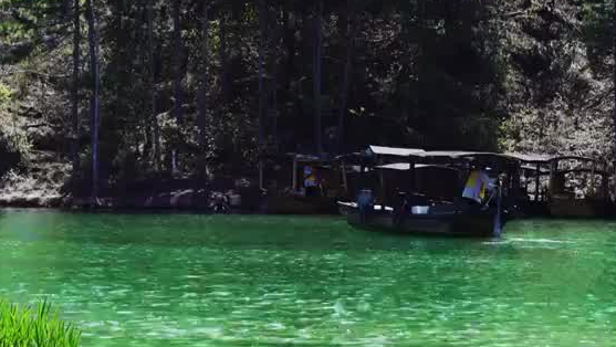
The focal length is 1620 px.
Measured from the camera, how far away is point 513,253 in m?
53.7

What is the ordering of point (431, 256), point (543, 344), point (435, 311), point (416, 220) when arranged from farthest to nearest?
1. point (416, 220)
2. point (431, 256)
3. point (435, 311)
4. point (543, 344)

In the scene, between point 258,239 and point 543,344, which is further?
point 258,239

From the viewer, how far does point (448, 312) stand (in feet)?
109

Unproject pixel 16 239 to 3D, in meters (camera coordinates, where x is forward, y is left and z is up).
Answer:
(58.93, 10.54, -2.37)

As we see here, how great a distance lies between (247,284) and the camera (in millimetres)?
39162

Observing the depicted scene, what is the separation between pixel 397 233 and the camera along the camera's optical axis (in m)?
65.0

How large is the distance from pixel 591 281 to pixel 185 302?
1275 centimetres

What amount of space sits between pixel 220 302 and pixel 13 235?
1123 inches

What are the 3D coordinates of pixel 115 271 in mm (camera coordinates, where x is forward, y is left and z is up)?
(43135, 5091, -2586)

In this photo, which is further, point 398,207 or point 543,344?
point 398,207

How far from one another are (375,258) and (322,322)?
66.7ft

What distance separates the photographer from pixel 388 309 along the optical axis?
33.4m

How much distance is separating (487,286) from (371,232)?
1048 inches

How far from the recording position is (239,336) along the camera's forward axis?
90.7 ft

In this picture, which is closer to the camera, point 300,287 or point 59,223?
point 300,287

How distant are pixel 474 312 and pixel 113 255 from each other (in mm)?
19176

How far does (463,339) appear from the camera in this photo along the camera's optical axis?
27.9m

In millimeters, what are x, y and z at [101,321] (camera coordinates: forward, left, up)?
(29827, 3777, -2695)

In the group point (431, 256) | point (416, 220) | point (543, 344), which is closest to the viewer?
point (543, 344)

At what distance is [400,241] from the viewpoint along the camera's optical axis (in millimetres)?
60978

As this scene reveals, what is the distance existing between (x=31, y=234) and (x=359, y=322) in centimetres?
3361

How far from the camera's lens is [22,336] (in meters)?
17.4
